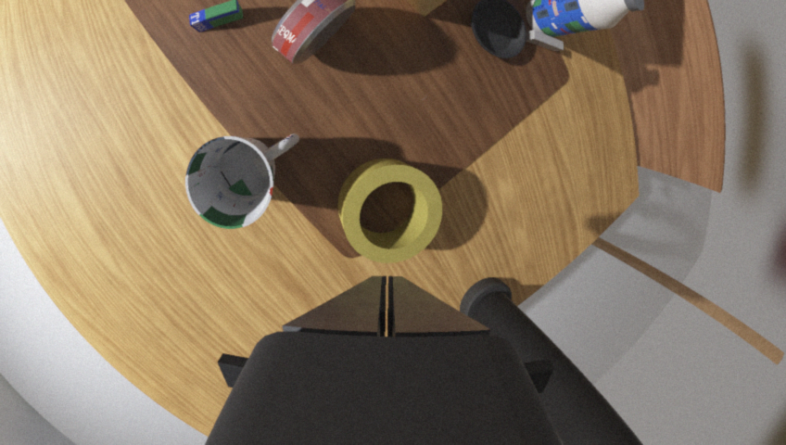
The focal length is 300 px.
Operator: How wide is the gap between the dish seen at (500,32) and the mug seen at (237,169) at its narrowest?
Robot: around 237 mm
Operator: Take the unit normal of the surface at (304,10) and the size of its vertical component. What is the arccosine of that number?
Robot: around 10 deg
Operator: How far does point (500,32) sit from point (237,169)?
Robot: around 367 mm
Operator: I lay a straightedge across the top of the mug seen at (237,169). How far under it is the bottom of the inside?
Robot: around 80 mm
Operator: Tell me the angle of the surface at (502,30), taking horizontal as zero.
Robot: around 0 deg
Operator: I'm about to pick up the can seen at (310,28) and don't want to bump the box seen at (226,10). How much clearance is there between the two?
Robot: around 57 mm
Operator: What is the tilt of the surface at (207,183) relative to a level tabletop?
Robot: around 85 deg
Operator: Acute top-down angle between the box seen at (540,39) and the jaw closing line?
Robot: around 1 deg
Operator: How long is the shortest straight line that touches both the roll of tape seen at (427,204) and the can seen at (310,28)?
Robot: around 129 mm
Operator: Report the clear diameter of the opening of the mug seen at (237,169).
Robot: around 76 mm
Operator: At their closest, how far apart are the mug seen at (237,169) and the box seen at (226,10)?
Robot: around 131 mm
